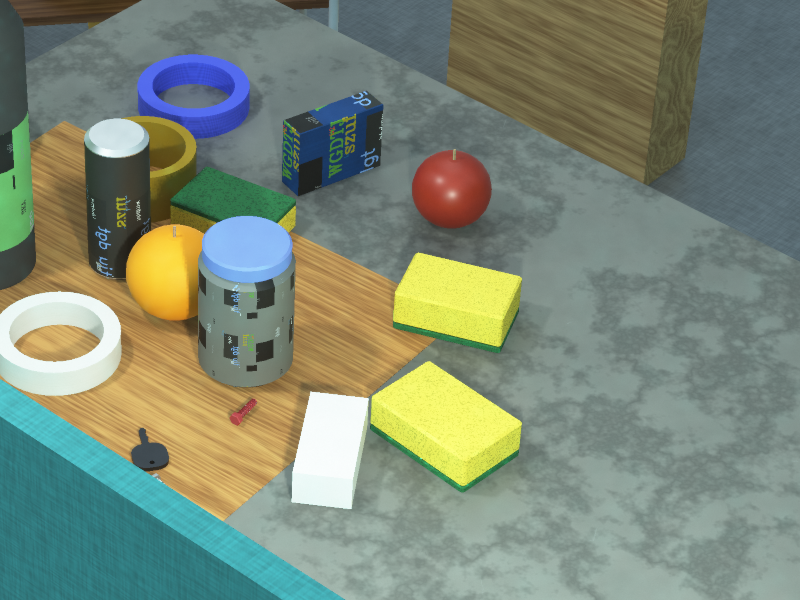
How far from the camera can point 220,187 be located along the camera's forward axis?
2.168 meters

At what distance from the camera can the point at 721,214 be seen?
335.4 cm

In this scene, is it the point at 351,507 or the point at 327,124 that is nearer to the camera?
the point at 351,507

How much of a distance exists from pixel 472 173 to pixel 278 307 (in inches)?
10.74

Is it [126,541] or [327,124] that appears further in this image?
[327,124]

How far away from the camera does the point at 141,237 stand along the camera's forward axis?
2055 mm

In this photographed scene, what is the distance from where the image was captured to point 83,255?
2.132 metres

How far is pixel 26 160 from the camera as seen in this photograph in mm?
2042

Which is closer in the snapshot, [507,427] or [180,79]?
[507,427]

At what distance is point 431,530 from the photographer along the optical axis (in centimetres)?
189.0

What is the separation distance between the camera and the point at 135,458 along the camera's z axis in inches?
76.02

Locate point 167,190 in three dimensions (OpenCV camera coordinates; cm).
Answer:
(-20.1, -9.5, 215.8)

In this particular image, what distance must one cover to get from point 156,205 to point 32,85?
0.797ft

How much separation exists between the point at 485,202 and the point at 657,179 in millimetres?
1279

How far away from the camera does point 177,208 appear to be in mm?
2153

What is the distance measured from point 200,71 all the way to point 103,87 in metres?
0.092

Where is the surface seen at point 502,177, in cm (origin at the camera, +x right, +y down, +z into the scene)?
(9.2, -11.0, 225.1)
